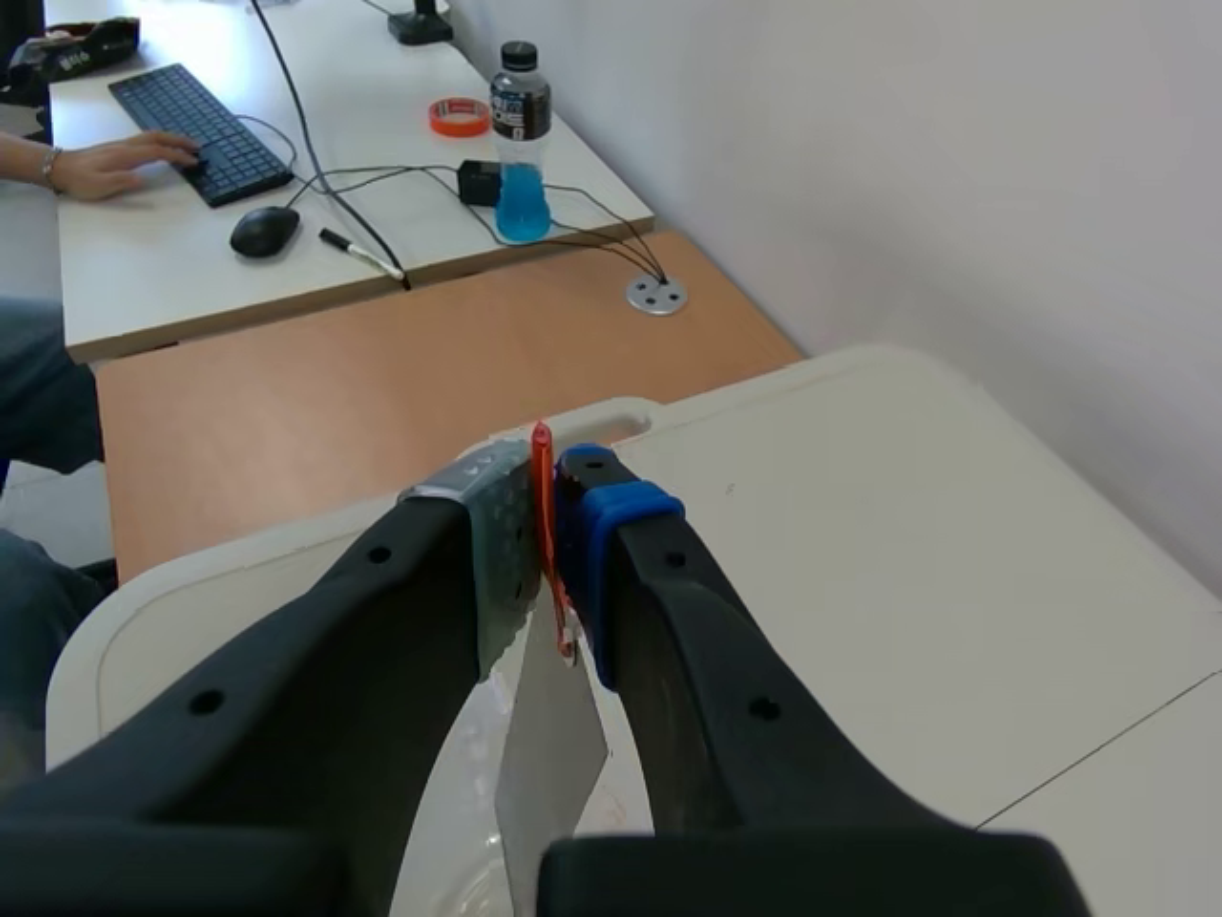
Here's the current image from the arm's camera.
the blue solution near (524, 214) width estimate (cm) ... 5.9
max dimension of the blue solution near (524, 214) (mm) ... 91
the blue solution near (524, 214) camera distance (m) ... 0.934
